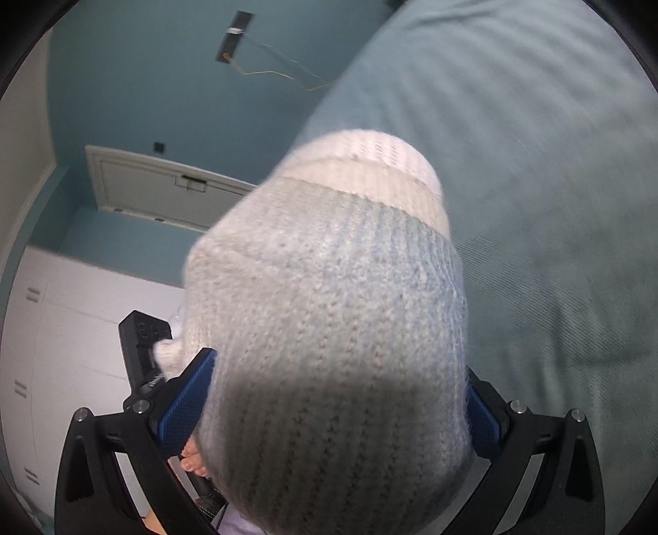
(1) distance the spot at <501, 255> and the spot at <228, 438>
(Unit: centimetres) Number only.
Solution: 19.6
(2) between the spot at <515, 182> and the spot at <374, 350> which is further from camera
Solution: spot at <515, 182>
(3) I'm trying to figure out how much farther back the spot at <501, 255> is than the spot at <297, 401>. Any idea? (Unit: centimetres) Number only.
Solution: 7.9
